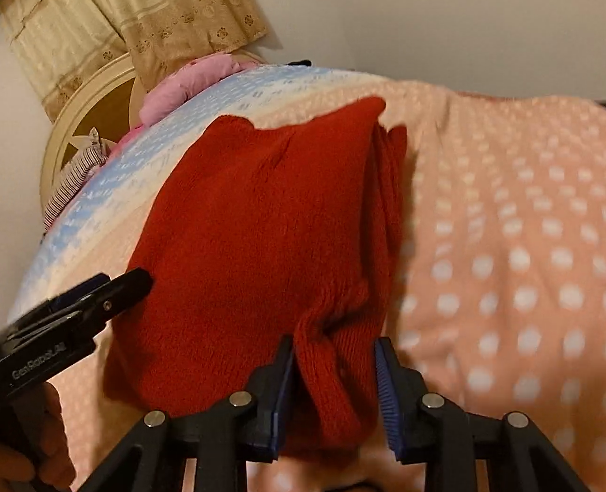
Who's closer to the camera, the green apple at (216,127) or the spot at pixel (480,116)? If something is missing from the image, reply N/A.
N/A
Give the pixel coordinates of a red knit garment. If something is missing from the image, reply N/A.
(256,248)
